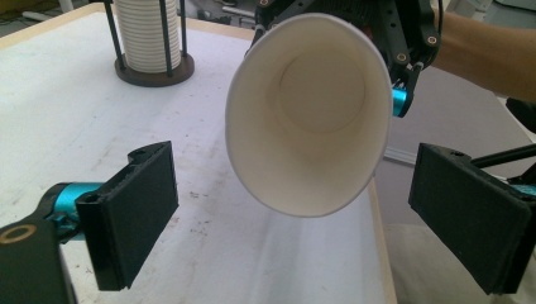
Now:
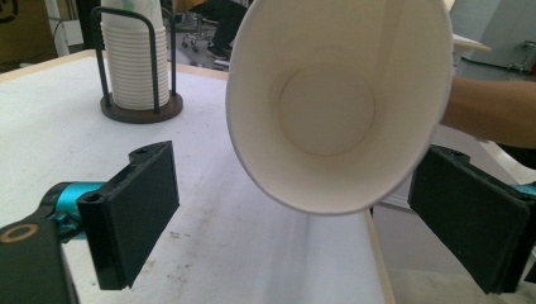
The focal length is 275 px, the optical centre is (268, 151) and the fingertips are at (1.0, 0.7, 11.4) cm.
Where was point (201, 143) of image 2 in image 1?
[214, 107]
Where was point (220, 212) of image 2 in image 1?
[234, 174]
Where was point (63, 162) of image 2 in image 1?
[89, 127]
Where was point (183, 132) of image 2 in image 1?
[196, 95]
